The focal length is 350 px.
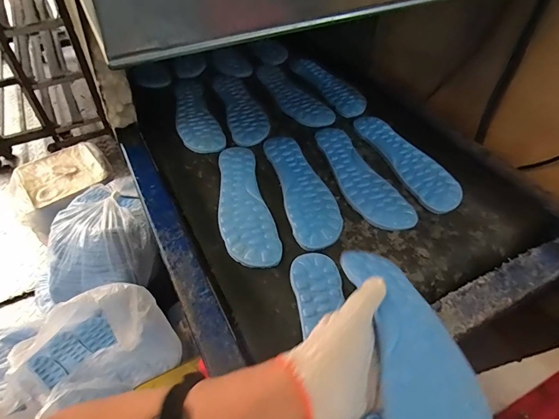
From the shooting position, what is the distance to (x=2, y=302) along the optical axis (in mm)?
1097

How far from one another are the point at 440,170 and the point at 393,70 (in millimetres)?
325

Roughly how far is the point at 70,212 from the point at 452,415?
960mm

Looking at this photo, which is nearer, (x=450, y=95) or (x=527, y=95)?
(x=527, y=95)

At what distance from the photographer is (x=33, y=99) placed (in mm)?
1500

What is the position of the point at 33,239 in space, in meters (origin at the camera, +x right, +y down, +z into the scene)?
(-0.929, 0.115, 1.225)

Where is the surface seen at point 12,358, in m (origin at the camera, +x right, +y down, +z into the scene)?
(-0.553, 0.309, 0.668)

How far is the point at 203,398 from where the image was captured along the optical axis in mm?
276

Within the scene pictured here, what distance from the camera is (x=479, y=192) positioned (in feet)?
1.969

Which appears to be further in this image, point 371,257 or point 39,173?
point 39,173

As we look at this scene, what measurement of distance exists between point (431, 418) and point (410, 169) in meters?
0.418

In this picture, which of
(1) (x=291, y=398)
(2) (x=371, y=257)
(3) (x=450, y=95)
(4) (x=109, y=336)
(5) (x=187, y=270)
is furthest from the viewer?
(4) (x=109, y=336)

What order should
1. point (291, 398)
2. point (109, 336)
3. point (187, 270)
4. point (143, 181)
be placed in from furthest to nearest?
point (109, 336) → point (143, 181) → point (187, 270) → point (291, 398)

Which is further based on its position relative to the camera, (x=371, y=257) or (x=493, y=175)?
(x=493, y=175)

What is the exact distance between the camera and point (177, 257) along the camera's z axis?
1.564ft

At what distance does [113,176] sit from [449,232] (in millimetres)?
983

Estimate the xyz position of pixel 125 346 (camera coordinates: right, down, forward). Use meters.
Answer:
(-0.337, 0.300, 0.729)

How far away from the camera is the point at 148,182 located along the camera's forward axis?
57.4 centimetres

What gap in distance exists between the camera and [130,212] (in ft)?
2.844

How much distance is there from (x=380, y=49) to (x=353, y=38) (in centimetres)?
7.2

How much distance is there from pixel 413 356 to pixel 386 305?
0.167 feet

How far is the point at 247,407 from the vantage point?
266mm

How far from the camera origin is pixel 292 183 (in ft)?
1.913
